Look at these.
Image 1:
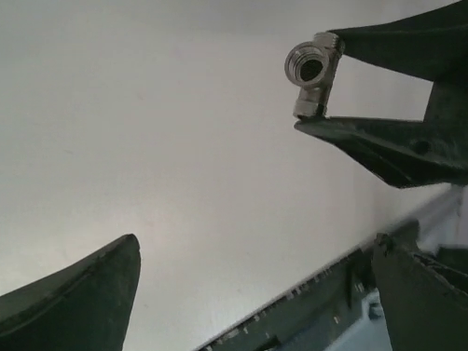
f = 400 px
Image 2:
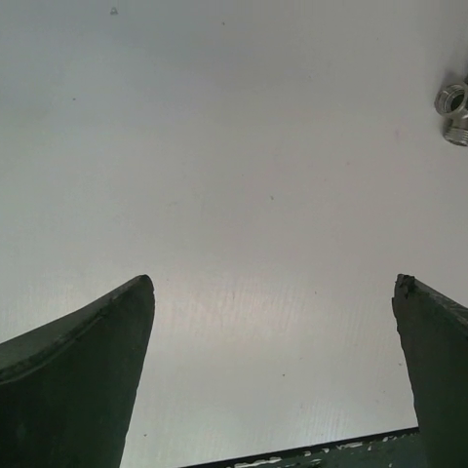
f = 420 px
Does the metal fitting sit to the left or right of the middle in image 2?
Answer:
right
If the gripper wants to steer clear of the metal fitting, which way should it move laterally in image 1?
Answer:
left
